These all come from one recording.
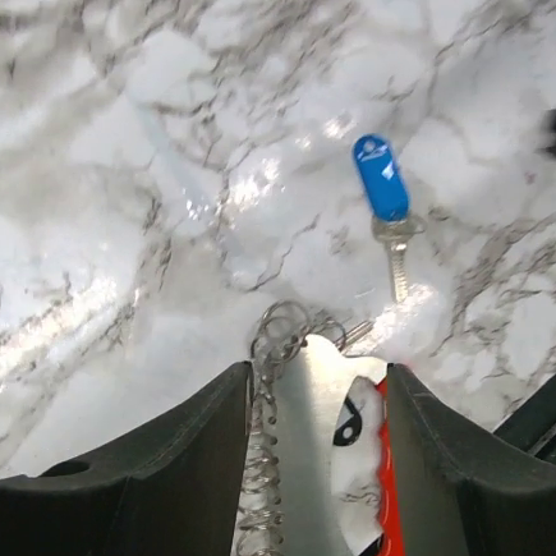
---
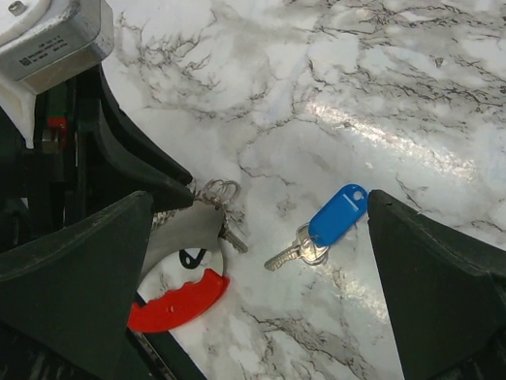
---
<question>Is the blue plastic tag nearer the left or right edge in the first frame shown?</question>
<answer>right</answer>
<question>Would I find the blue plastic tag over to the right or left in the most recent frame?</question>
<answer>right</answer>
